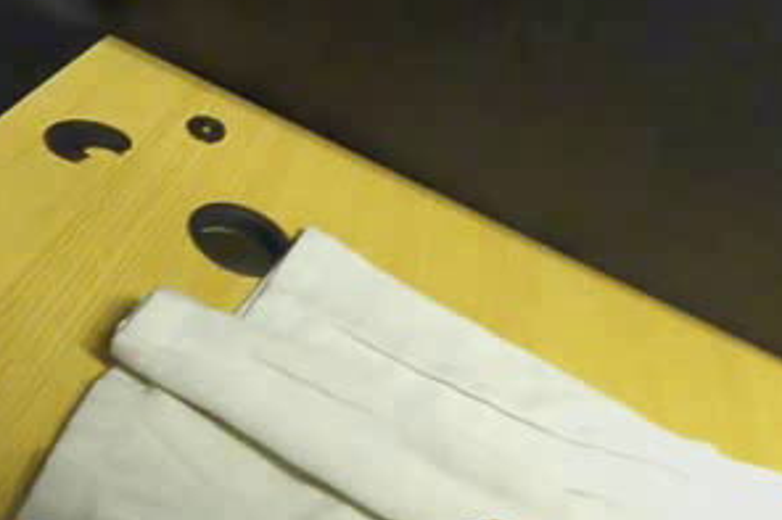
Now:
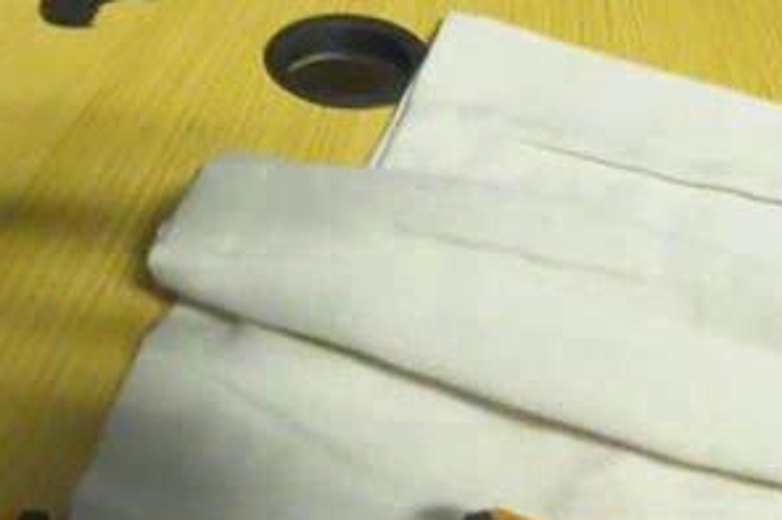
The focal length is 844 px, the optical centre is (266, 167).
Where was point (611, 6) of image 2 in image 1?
[419, 244]
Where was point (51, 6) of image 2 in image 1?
[52, 137]
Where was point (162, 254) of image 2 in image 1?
[117, 336]
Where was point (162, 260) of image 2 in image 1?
[117, 339]
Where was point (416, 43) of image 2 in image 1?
[283, 240]
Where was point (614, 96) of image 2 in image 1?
[398, 307]
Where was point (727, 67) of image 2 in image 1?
[482, 305]
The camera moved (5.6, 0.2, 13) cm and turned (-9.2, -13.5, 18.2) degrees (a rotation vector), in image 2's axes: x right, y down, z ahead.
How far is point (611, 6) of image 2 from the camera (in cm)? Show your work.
In image 1: (419, 244)
Lens distortion: too large to triangulate
Depth by eye: about 30.4 cm
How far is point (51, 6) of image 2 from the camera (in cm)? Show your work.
In image 1: (52, 137)
Lens distortion: too large to triangulate
Depth by eye: about 29.4 cm
